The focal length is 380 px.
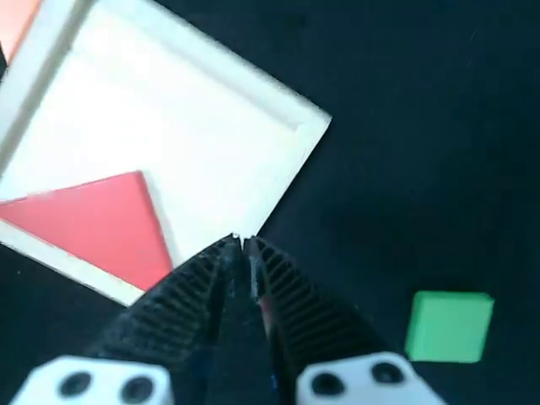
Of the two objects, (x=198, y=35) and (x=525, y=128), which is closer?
(x=198, y=35)

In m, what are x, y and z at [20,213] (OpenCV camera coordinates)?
(-0.107, 0.008, 0.169)

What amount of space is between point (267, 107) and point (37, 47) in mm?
96

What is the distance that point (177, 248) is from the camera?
0.594 ft

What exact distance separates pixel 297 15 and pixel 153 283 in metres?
0.136

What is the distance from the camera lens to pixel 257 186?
0.177m

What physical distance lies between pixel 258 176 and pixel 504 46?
0.412ft

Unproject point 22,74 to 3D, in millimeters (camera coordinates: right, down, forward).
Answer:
(-99, -50, 156)

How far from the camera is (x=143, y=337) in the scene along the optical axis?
8.6 cm

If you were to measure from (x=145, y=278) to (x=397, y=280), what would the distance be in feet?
0.408

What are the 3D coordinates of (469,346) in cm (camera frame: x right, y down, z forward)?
(10.4, 7.6, 19.5)

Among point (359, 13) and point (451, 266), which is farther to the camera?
point (451, 266)

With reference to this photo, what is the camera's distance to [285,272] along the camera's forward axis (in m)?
0.112

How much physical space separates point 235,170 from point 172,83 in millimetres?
46

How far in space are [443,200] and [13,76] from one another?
0.650ft

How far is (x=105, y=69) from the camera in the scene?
161 mm

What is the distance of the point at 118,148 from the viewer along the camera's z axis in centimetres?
16.9

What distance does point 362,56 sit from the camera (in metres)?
0.169

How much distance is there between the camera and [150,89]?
165 millimetres

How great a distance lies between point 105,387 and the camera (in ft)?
0.233
